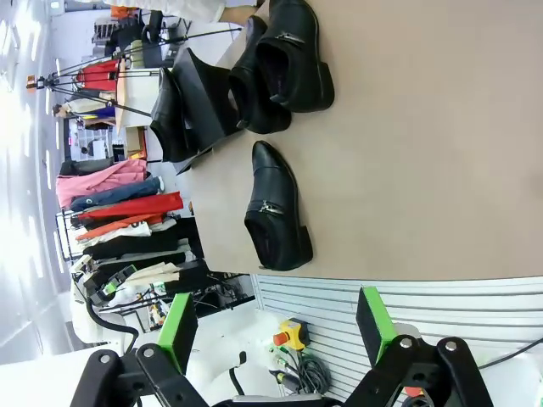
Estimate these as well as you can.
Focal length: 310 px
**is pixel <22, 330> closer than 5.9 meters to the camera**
yep

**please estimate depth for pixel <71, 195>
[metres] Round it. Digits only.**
1.8

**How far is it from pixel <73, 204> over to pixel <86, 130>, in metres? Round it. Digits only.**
4.1

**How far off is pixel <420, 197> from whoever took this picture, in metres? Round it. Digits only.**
0.4

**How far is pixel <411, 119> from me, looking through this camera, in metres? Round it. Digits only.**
0.4

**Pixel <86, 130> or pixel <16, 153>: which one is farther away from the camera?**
pixel <86, 130>

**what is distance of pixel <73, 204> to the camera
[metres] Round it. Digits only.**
1.7

